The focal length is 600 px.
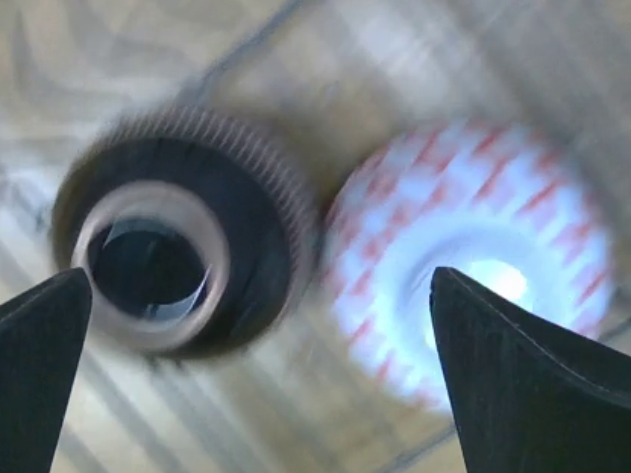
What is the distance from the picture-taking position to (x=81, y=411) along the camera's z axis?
314mm

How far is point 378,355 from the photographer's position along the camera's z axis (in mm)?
220

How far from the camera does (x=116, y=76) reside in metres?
0.270

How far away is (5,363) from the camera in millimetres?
103

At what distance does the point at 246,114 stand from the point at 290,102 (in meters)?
0.021

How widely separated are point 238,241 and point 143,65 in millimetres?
118

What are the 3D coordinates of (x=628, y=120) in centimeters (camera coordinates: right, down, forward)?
(13.5, -5.0, 26.0)

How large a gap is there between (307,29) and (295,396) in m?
0.177

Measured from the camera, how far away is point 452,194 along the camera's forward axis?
0.671 feet

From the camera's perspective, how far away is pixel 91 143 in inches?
10.96

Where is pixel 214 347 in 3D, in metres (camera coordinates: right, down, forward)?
(-0.036, 0.040, 0.214)

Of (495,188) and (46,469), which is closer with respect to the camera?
(46,469)

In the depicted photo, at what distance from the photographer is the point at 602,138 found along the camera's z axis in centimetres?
26.3

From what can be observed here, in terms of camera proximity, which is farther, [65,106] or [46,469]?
[65,106]

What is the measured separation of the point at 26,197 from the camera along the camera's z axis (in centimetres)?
28.7

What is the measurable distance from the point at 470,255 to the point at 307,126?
10.3cm

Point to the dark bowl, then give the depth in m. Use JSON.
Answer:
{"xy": [190, 232], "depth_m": 0.200}

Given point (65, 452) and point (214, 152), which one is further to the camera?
point (65, 452)

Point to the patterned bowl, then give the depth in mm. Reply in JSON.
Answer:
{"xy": [467, 255], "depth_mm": 206}
